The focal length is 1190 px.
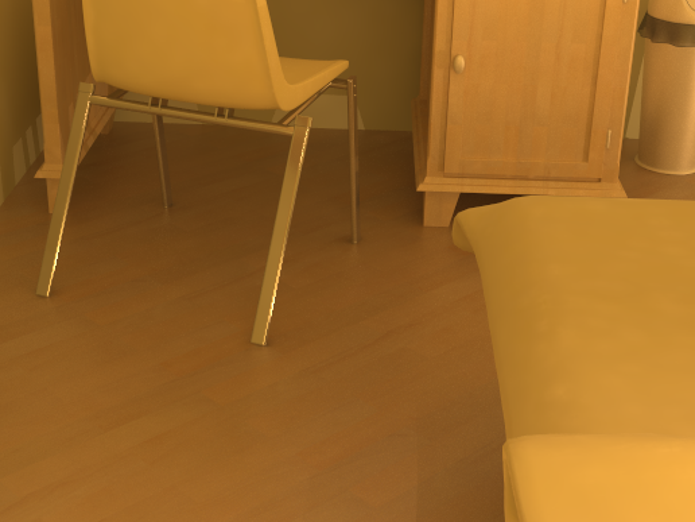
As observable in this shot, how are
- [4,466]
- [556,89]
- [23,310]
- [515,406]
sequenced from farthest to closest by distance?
[556,89]
[23,310]
[4,466]
[515,406]

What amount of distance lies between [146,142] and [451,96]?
1.02m

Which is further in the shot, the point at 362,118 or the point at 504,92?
the point at 362,118

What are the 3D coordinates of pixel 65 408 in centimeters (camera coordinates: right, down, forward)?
(-50, 26, 211)

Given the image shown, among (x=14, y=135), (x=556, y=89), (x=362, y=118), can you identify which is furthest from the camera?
(x=362, y=118)

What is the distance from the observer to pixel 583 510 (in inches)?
46.3

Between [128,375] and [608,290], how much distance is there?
0.97 metres

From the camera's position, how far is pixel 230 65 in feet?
7.45

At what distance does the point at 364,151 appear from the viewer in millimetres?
3312

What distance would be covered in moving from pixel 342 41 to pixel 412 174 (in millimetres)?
480

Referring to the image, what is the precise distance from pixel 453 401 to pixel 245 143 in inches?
55.2

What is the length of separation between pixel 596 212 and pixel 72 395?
38.5 inches

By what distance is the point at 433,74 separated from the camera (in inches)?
106

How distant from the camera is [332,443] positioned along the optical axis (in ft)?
6.67

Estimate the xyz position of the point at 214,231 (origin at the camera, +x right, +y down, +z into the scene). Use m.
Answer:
(-0.31, -0.07, 2.80)

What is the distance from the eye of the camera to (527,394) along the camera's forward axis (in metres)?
1.45

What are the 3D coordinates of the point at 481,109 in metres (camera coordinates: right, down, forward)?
(0.31, -0.35, 2.73)

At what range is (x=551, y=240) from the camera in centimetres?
178

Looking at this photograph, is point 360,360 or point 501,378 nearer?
point 501,378

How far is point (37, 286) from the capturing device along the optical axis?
2491 millimetres

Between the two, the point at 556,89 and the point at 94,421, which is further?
the point at 556,89

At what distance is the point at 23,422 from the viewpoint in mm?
2066

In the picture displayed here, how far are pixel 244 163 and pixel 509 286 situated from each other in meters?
1.61
